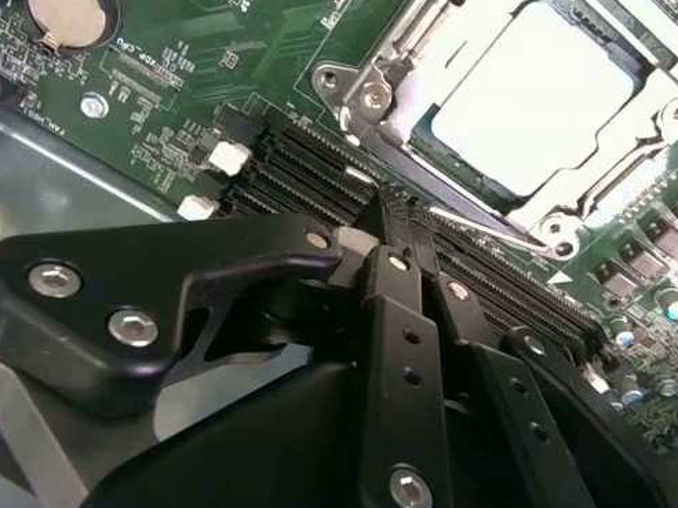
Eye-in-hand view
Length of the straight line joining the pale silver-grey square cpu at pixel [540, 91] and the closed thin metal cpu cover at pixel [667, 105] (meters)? 0.035 meters
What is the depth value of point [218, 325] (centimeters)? 9.7 centimeters
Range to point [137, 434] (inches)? 2.8 inches
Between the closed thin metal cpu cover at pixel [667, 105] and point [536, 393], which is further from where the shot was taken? the closed thin metal cpu cover at pixel [667, 105]
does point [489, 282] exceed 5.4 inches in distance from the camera yes
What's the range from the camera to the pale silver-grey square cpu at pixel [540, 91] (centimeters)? 14.3 centimeters
